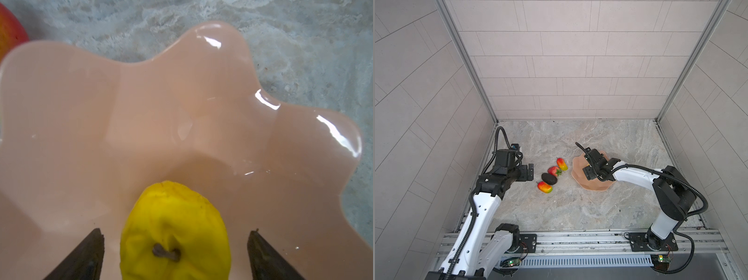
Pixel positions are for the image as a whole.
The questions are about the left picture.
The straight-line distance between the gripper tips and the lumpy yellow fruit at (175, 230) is 1.7cm.
